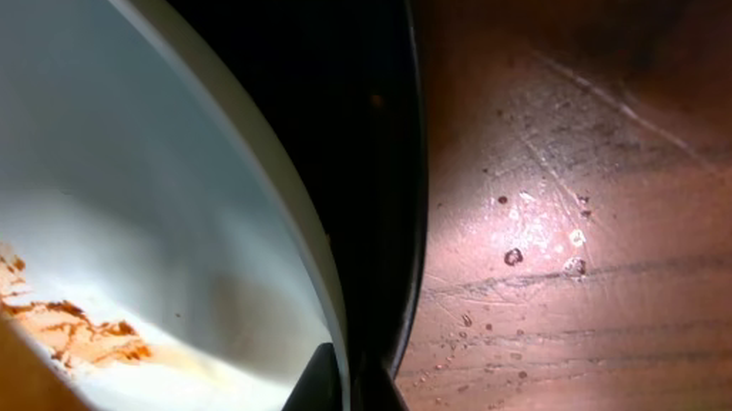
Operator: Does the spot at pixel column 267, row 396 appear deeper in the image than the spot at pixel column 725, row 16? Format: JSON
Robot: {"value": true}
Operator: Estimate the distance that separates the spot at pixel column 331, row 374 and the spot at pixel column 267, row 396. In centimeters, please. Format: JSON
Robot: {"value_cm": 6.8}
Operator: Determine whether the spot at pixel column 84, row 164 or the spot at pixel column 331, row 374 is closer to the camera. Format: JSON
Robot: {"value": "spot at pixel column 331, row 374"}
